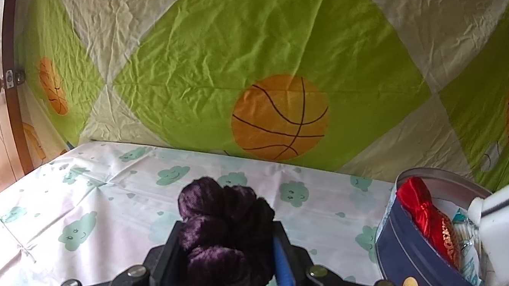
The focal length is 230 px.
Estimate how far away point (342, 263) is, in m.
0.202
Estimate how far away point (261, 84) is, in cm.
31.3
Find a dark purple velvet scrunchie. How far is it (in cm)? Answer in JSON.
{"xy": [227, 240], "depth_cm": 10.2}
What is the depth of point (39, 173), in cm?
35.2
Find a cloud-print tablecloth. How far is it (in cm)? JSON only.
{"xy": [82, 213], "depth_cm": 26.0}
